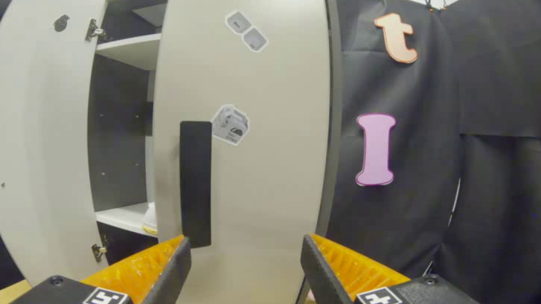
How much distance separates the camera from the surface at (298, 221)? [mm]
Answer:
The surface at (298, 221) sits about 365 mm away.
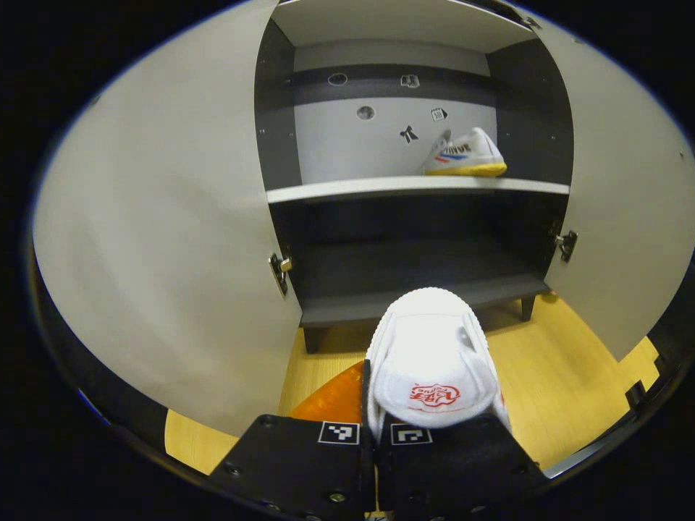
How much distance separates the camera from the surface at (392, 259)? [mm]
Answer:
The surface at (392, 259) sits about 444 mm away.
